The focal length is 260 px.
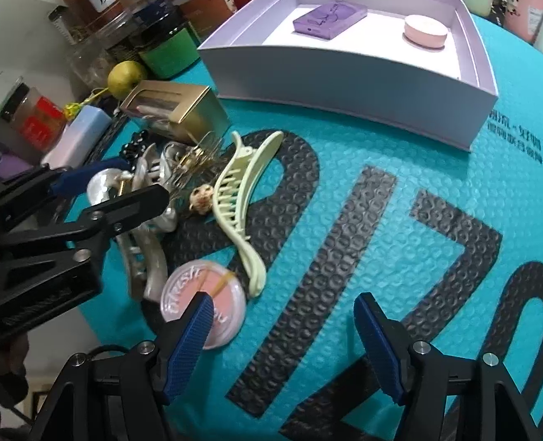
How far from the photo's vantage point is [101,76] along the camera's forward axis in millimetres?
276

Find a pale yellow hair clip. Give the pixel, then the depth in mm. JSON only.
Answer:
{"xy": [240, 201], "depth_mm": 153}

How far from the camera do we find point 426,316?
0.384 feet

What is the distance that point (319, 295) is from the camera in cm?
13.8

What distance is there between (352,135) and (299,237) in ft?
0.277

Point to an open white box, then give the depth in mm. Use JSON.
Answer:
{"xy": [351, 90], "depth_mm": 154}

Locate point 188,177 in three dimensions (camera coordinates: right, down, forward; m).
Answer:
(-0.059, -0.031, 0.173)

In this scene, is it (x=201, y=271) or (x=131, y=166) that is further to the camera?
(x=131, y=166)

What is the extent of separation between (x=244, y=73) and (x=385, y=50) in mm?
146

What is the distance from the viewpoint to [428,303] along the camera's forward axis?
0.392 feet

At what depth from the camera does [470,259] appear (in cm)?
12.0

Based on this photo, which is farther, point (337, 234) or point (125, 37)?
point (125, 37)

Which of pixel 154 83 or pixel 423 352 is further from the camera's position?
pixel 154 83

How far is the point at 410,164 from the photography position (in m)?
0.152

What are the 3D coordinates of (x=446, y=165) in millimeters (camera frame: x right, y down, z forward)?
(121, -39, 145)

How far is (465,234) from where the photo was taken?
12.6cm

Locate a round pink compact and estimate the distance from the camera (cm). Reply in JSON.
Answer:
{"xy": [228, 312], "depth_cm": 13.5}

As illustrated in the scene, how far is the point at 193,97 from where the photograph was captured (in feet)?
0.528

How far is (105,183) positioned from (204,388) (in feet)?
0.475

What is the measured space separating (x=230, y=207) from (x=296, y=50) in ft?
0.371
